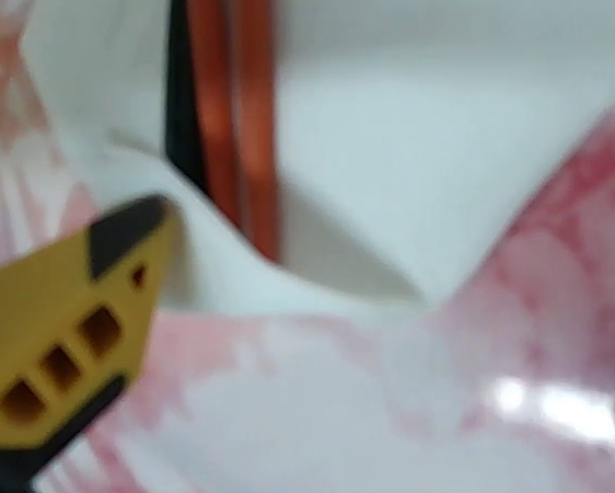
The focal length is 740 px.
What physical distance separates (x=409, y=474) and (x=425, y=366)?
0.024 m

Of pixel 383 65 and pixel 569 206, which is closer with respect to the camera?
pixel 569 206

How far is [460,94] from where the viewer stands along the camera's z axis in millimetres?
121

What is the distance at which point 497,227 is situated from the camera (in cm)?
11.9

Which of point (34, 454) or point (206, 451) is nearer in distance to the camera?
point (34, 454)

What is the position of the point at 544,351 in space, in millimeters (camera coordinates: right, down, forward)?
(39, 17, 114)

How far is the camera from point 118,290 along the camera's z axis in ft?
0.487

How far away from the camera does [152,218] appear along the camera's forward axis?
15.6cm

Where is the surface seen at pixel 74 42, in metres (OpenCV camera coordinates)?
(-0.082, -0.071, 0.240)

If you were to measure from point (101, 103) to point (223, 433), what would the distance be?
0.112 metres

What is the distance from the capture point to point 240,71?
158 mm

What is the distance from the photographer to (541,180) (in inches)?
4.37

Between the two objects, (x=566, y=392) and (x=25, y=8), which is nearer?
(x=566, y=392)

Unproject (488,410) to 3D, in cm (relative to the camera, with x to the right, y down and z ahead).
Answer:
(3.2, 2.9, 12.5)

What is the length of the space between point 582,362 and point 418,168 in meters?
0.045

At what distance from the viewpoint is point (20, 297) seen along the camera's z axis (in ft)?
0.511

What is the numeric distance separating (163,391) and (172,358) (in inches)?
0.55

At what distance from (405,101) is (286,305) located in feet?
0.164

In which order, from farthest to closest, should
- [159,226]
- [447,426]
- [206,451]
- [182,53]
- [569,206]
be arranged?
[206,451], [182,53], [159,226], [447,426], [569,206]

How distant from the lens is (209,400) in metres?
0.198

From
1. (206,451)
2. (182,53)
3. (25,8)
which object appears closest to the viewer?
(182,53)

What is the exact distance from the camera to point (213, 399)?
195 mm

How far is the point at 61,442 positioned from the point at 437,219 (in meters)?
0.092
